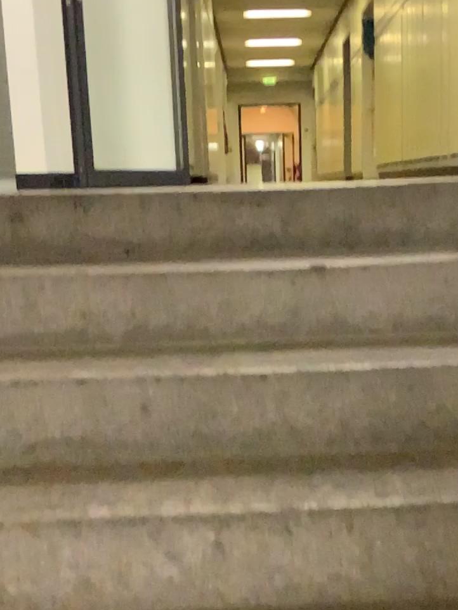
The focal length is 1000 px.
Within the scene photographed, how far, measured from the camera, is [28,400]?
6.05 feet

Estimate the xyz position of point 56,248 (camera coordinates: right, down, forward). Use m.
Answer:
(-0.38, -0.12, 2.26)

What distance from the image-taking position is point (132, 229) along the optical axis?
223 centimetres

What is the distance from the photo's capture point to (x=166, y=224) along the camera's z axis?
7.30ft

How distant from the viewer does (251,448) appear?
1.80 meters

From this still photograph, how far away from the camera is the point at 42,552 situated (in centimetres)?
151

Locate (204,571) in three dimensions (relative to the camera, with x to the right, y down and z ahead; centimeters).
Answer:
(-4, 40, 150)

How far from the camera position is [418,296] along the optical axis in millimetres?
2000

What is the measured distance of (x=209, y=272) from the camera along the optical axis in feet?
6.71

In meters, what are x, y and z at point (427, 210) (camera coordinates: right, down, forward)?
(0.44, -0.21, 2.21)

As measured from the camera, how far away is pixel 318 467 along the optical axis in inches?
68.0

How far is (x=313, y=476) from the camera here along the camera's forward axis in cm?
160
